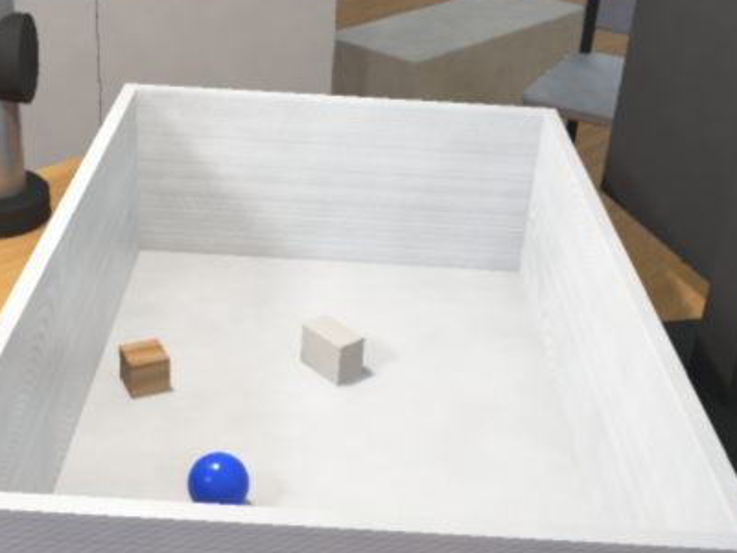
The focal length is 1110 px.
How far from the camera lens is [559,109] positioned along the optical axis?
7.533ft

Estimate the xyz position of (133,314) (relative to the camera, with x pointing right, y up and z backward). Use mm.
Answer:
(-210, -34, -981)

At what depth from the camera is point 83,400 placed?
2.789 feet

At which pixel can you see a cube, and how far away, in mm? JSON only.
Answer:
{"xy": [144, 367], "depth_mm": 858}

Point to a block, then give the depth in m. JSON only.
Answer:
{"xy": [332, 349], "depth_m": 0.895}

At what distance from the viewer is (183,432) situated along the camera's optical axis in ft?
2.735

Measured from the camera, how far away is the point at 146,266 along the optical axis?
1.063 metres

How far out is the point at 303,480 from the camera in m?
0.795

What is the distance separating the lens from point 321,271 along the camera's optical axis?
3.543ft

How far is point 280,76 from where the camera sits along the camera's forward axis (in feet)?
6.783

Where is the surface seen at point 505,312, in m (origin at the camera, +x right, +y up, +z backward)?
(0.127, -0.033, -1.037)

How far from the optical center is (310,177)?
1059 millimetres
